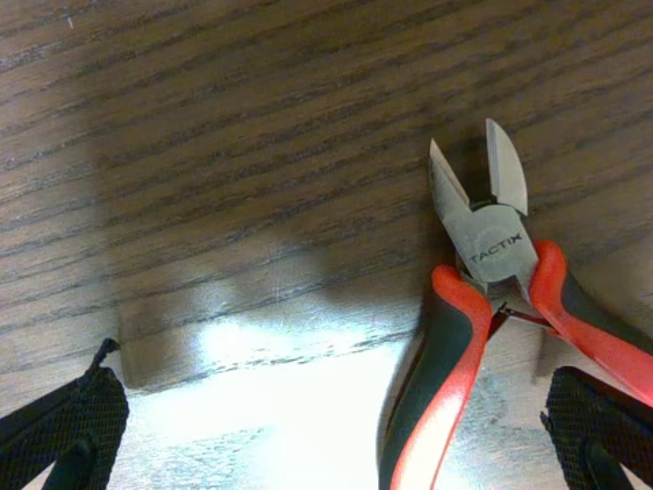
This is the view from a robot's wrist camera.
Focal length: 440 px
- Pixel x=116, y=113 — depth? Measure in millimetres. Leave out the unit.
= 84
- Report the depth value at pixel x=74, y=36. Measure in millimetres. Leave out the unit.
= 79
- How far off is pixel x=125, y=207 from whoever took this picture? Measure in millimetres. Leave out the unit.
= 90
